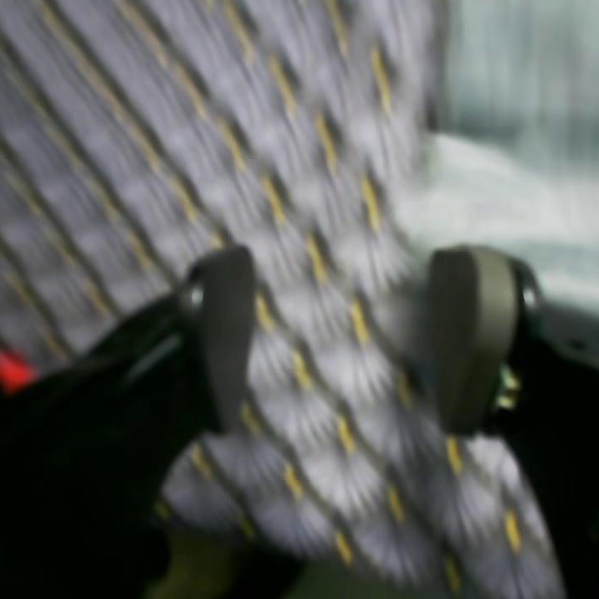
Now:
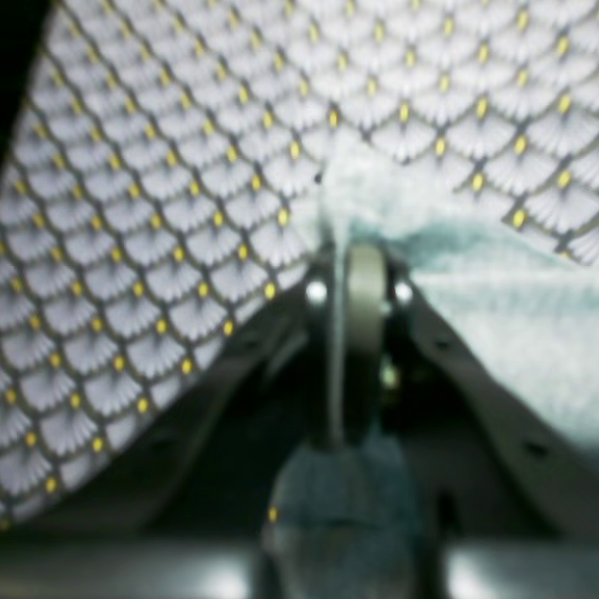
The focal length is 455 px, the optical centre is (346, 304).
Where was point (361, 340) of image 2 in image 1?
moved
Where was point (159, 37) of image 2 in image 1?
out of view
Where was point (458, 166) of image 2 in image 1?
out of view
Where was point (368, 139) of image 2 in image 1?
out of view
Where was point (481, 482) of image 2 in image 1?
on the gripper
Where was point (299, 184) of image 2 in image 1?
out of view
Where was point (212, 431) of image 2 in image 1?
on the gripper
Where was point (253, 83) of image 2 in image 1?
out of view
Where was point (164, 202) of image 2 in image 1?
out of view
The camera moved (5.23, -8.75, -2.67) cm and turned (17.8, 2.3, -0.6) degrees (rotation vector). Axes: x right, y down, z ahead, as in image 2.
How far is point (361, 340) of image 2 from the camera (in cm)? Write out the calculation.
In image 1: it moved, so can't triangulate
Depth by eye ~ 9.5 cm
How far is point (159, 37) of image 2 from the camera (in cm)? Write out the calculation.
In image 1: out of view, so can't triangulate
Depth by eye ~ 29.9 cm
